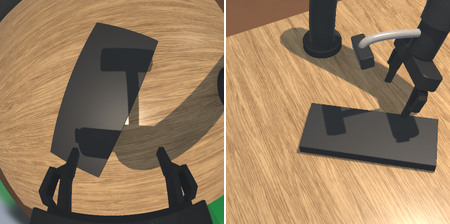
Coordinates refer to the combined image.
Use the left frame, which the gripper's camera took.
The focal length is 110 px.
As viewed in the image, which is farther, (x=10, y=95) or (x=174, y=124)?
(x=10, y=95)

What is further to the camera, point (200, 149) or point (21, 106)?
point (21, 106)

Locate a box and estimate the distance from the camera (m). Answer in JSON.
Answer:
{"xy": [101, 94], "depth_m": 0.155}

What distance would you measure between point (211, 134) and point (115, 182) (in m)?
0.225

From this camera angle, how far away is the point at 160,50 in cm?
15.3

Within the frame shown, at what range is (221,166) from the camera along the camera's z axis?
0.158 meters

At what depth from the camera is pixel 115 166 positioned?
18.9 cm

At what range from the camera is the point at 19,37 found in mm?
184

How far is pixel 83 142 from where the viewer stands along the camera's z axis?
0.553ft

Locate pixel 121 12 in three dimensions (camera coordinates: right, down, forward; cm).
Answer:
(1.7, -19.1, 15.0)

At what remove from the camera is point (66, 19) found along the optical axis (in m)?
0.164

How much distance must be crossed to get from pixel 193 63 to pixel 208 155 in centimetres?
19.5

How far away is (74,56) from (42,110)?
0.409 ft

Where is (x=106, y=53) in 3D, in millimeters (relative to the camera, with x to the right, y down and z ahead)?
(-8, -87, 146)

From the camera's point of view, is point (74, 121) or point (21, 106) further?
point (21, 106)

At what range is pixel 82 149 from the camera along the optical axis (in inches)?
6.71

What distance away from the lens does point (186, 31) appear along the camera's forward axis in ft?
0.453

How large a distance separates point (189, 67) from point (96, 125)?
188 millimetres
